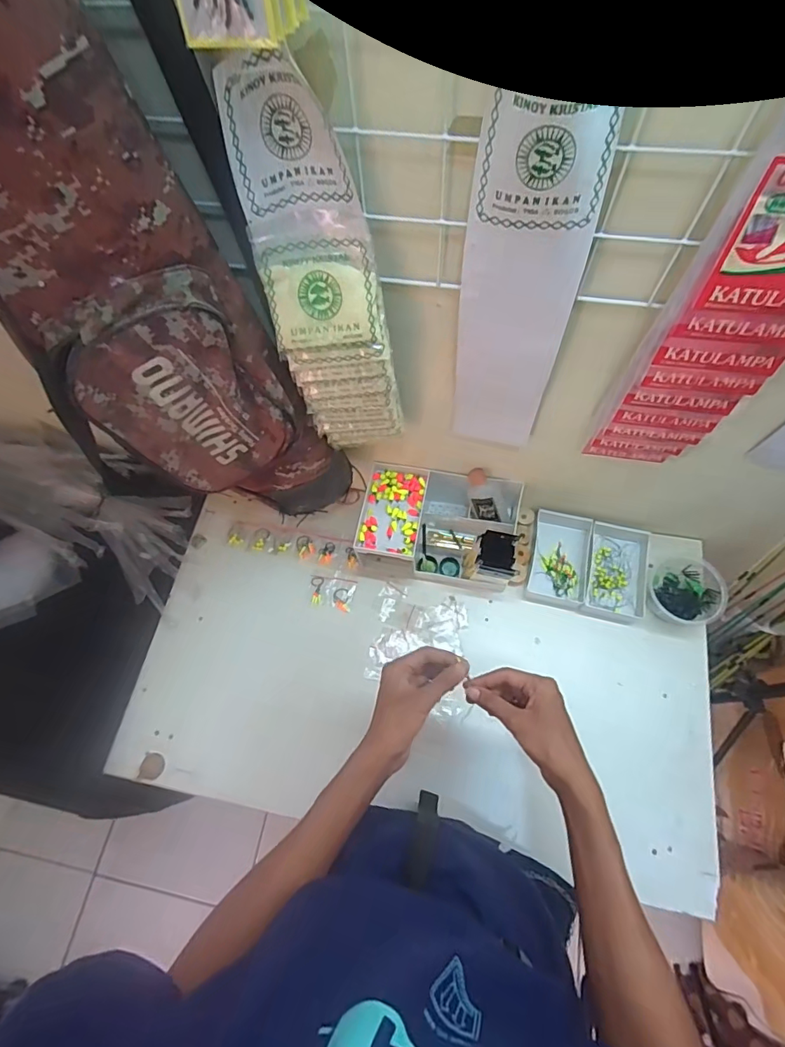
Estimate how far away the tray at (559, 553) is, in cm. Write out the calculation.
Opposite edges: (567, 514), (552, 605)
True span ≈ 14.4 cm
Span in the image = sqrt((567 - 552)^2 + (605 - 514)^2) = 92 px
Focal length ≈ 490 px
Depth = focal length * true span / span in the image = 490 * 14.4 / 92 = 76.7 cm
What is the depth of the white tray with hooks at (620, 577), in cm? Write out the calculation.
Opposite edges: (622, 527), (612, 620)
True span ≈ 14.2 cm
Span in the image = sqrt((622 - 612)^2 + (620 - 527)^2) = 94 px
Depth = focal length * true span / span in the image = 490 * 14.2 / 94 = 74.0 cm
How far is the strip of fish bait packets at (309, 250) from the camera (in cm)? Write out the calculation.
Opposite edges: (262, 52), (363, 446)
True span ≈ 37.4 cm
Span in the image = sqrt((363 - 262)^2 + (446 - 52)^2) = 407 px
Depth = focal length * true span / span in the image = 490 * 37.4 / 407 = 45.0 cm
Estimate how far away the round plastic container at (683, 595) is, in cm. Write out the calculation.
Opposite edges: (648, 592), (727, 592)
True span ≈ 11.6 cm
Span in the image = 727 - 648 = 79 px
Depth = focal length * true span / span in the image = 490 * 11.6 / 79 = 71.9 cm
